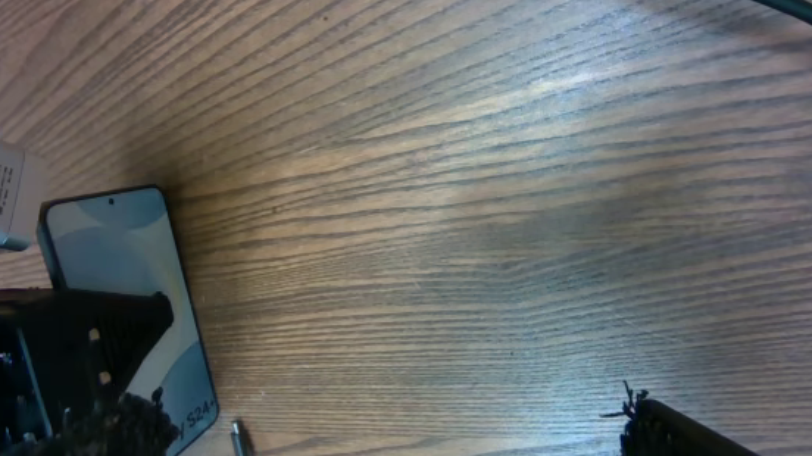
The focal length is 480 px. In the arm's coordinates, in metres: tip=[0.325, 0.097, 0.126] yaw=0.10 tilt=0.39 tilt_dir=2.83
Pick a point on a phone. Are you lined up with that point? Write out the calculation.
Phone: pixel (103, 233)
Going straight down, the gripper lands at: (507, 250)
Offset right in the image ~ -0.191 m
Offset up in the image ~ 0.002 m
Image right, in the arm's axes = (cos(yaw), sin(yaw)) = (cos(0.10), sin(0.10)) = (0.995, 0.100)
Image up, in the arm's axes = (-sin(yaw), cos(yaw)) = (-0.100, 0.995)
Move = offset right * image right + offset up * image up = -0.191 * (0.995, 0.100) + 0.002 * (-0.100, 0.995) = (-0.190, -0.017) m
Goal = tip + move = (0.325, 0.097) + (-0.190, -0.017) = (0.135, 0.080) m
Distance to move = sqrt((-0.190)**2 + (-0.017)**2) = 0.191 m
Lined up (within 0.02 m)? 0.191 >= 0.02, so no
